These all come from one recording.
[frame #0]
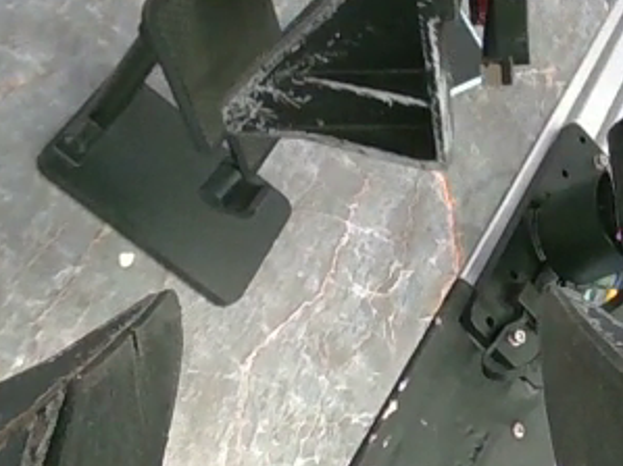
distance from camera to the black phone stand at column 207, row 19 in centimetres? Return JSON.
{"result_cm": 29.5}
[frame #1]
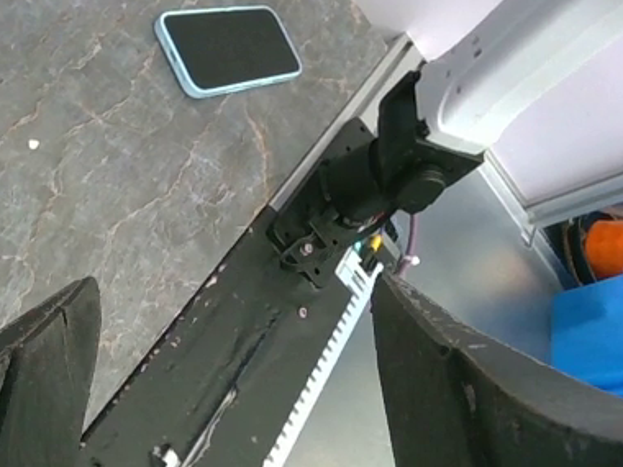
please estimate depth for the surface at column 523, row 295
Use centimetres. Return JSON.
{"result_cm": 79.5}
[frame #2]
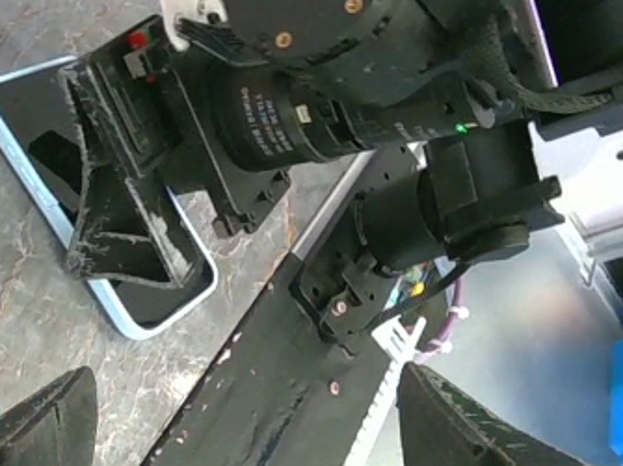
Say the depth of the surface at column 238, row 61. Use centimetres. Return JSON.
{"result_cm": 27.8}
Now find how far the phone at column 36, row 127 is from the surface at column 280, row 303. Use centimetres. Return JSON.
{"result_cm": 18.4}
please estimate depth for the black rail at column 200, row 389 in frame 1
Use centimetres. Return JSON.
{"result_cm": 43.4}
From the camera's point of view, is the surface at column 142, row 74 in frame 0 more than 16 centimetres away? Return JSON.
{"result": true}
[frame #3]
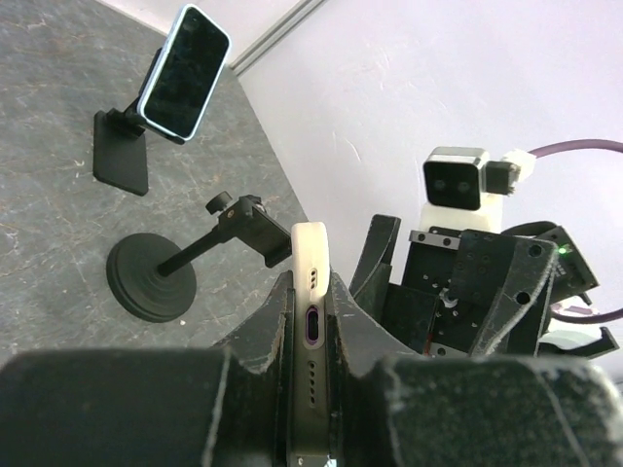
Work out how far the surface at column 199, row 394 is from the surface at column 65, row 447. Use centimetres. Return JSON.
{"result_cm": 1.1}
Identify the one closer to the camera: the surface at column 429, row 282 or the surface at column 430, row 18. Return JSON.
{"result": "surface at column 429, row 282"}
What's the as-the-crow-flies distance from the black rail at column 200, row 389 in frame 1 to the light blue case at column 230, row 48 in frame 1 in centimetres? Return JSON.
{"result_cm": 29.1}
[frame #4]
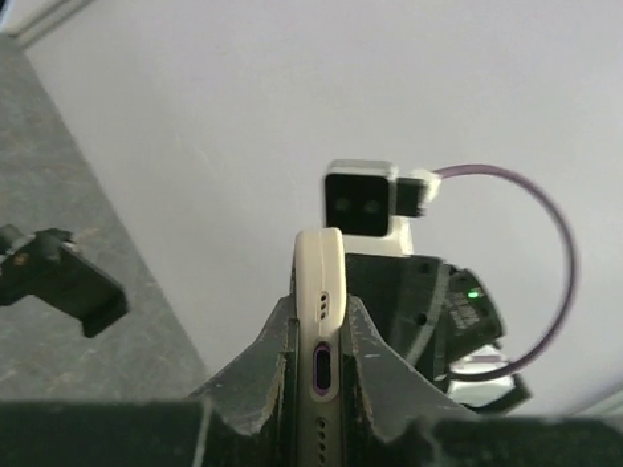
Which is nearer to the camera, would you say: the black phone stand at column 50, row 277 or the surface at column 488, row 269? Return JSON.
{"result": "black phone stand at column 50, row 277"}
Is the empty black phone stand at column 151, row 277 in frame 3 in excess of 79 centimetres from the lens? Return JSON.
{"result": false}
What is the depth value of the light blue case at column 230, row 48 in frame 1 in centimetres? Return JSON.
{"result_cm": 55.1}
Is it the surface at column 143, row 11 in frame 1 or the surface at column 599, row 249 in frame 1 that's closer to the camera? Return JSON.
{"result": "surface at column 143, row 11 in frame 1"}
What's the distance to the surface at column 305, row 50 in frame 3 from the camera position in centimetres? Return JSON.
{"result_cm": 91.1}
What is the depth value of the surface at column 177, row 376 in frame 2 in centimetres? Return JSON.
{"result_cm": 39.3}
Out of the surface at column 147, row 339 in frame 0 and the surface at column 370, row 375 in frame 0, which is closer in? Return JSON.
{"result": "surface at column 147, row 339 in frame 0"}
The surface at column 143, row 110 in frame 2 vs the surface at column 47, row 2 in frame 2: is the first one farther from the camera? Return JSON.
{"result": false}
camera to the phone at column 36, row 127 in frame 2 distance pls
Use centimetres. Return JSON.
{"result_cm": 36.8}
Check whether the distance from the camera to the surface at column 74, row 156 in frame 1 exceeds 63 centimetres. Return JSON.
{"result": false}
